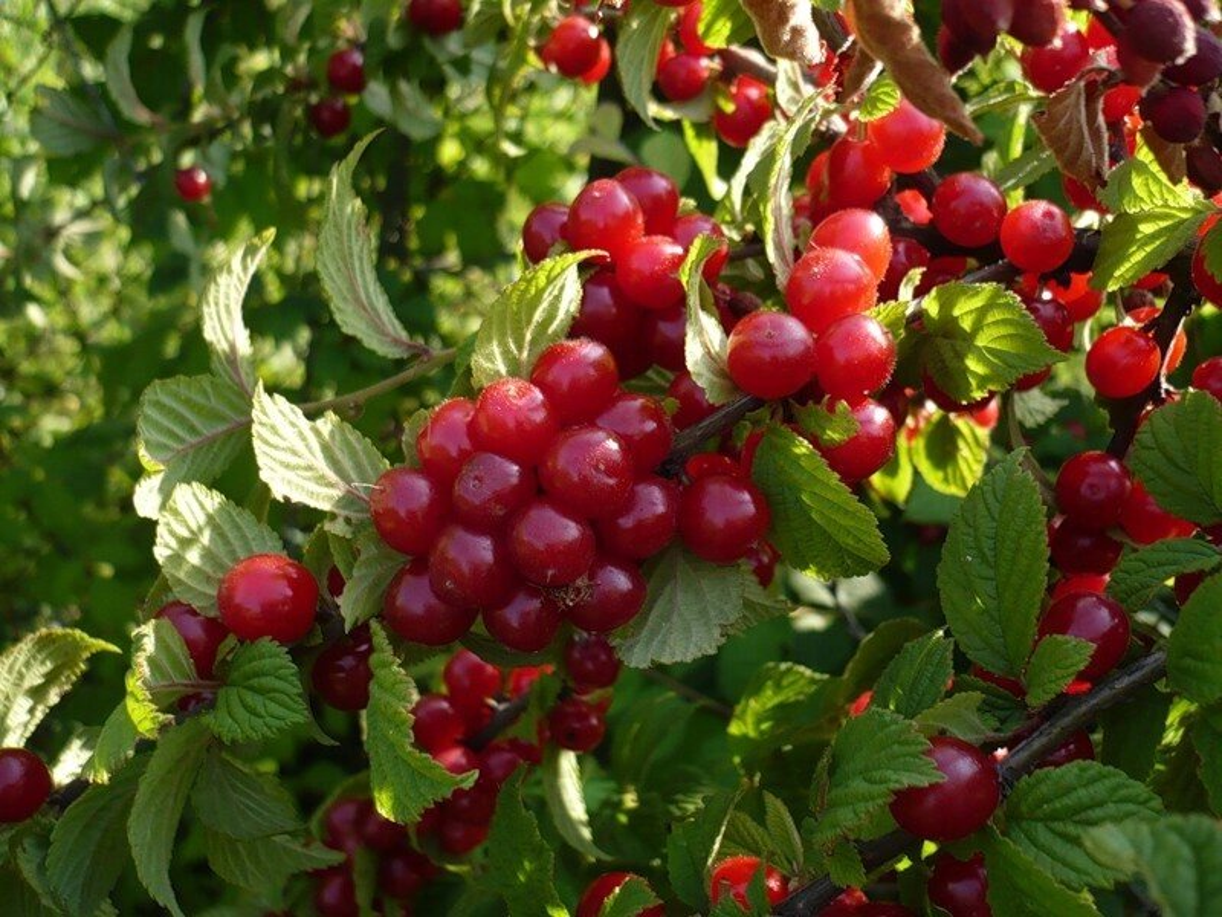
Relative to the camera, is the green leaf at x=356, y=268 farther off than the red cherry at x=950, y=793? Reply YES or NO.
Answer:
YES
how far between the green leaf at x=356, y=268 and the dried brown leaf at x=1077, y=130
Answer:
It's about 4 in.
The dried brown leaf at x=1077, y=130 — depth?
Answer:
10 in.
Please determine how far apart the spot at pixel x=1184, y=239 and the red cherry at x=950, y=793 are.
Answer:
My estimate is 3 in.
